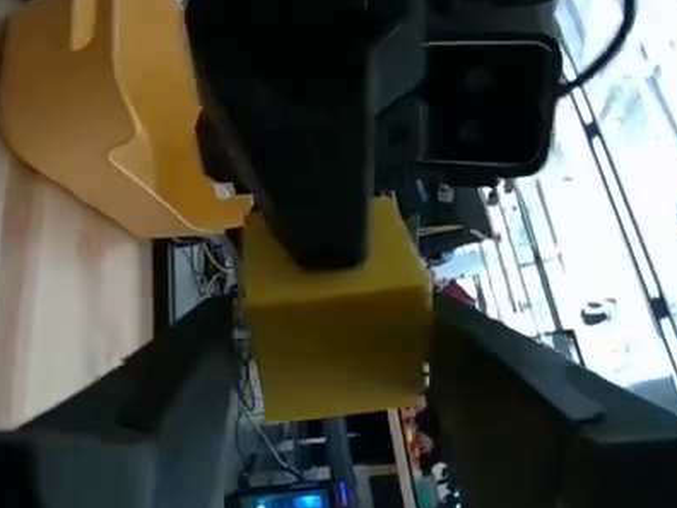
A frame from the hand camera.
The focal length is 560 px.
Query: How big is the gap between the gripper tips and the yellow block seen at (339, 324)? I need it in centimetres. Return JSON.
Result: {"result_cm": 1.1}
